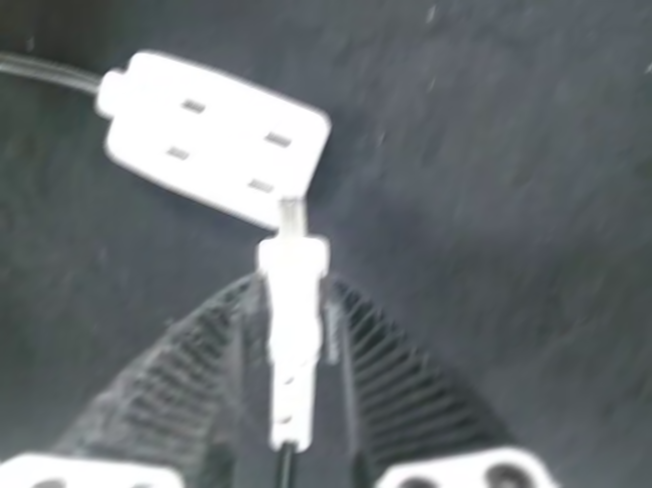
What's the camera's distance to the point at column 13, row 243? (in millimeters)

162 mm from the camera.

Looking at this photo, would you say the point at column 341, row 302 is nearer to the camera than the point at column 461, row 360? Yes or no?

yes

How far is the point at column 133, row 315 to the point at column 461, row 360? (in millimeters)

Roughly 98 mm in a straight line.

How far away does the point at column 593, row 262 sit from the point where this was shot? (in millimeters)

About 163 mm.

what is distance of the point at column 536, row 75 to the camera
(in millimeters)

I'd say 149 mm.

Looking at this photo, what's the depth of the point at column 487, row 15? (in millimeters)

Its depth is about 145 mm.

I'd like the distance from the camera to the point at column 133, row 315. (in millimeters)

168 mm from the camera.

